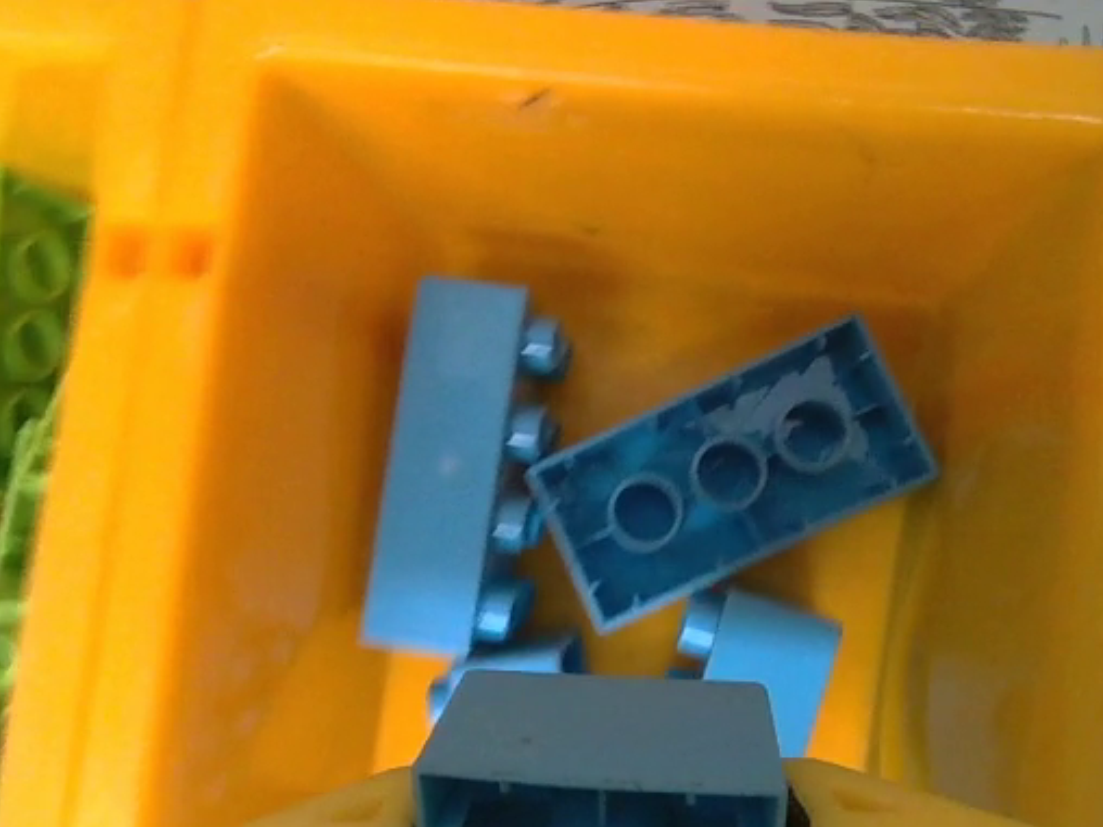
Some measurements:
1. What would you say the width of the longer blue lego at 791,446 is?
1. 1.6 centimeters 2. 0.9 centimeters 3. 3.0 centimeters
3.
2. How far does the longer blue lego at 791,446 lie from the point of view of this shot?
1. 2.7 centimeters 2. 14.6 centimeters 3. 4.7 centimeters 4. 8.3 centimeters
2.
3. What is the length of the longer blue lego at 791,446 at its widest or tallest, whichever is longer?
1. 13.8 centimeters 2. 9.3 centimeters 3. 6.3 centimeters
3.
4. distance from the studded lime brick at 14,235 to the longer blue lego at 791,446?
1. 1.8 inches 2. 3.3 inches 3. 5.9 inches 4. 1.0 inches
3.
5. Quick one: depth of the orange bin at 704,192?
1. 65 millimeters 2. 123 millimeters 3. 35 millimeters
2.
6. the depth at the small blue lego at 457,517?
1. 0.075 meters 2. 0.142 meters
2.
